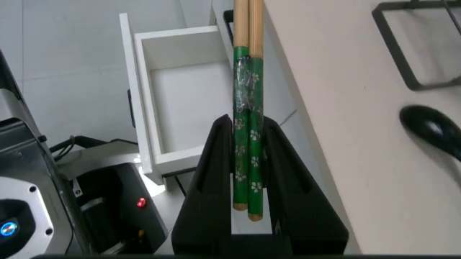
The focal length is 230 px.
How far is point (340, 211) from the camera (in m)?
0.21
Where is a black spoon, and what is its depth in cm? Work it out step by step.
Pixel: (423, 119)
Opposite edges: (427, 141), (443, 114)
Size in pixels = sqrt((443 - 427)**2 + (141 - 114)**2) = 31 px
True size ~ 3.1 cm
Depth = focal length * true size / size in pixels = 230 * 3.1 / 31 = 23.0 cm
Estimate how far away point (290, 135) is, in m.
0.31
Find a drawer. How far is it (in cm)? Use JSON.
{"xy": [178, 67], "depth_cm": 70.6}
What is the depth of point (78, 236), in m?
0.31
